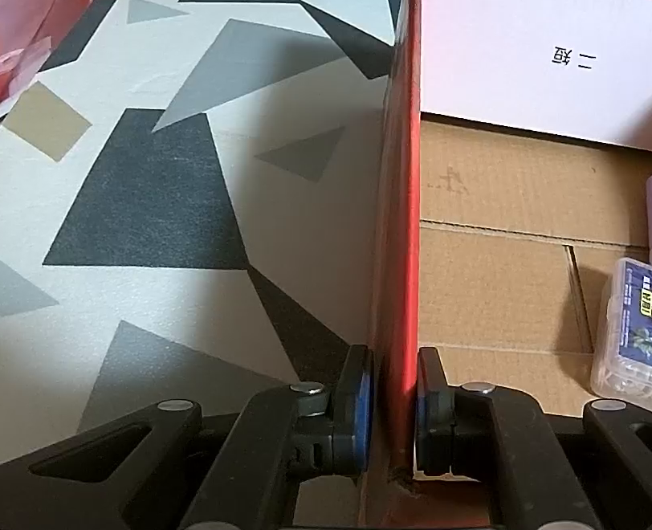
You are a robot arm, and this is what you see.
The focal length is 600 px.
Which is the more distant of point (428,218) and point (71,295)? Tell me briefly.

Point (428,218), it's more distant.

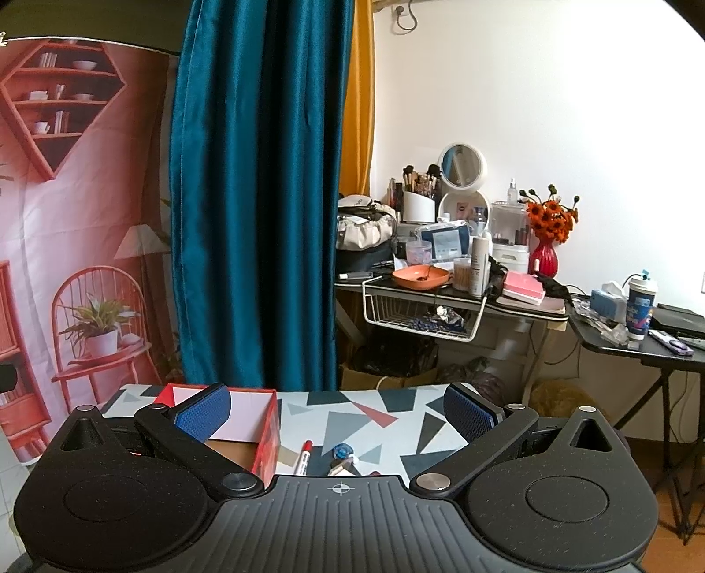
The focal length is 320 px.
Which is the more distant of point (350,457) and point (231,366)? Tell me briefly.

Point (231,366), it's more distant.

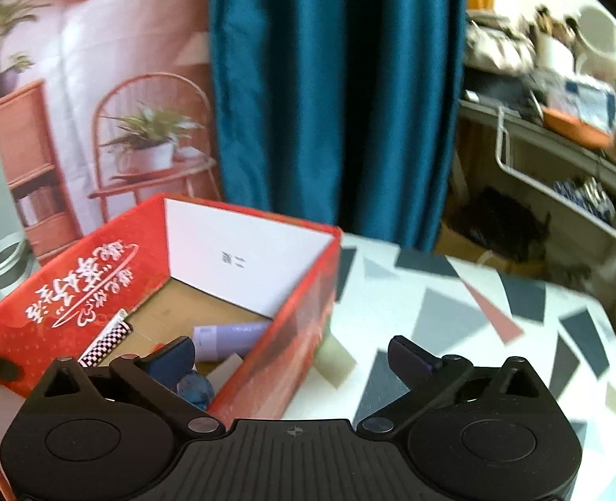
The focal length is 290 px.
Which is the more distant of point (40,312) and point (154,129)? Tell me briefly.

Point (154,129), it's more distant.

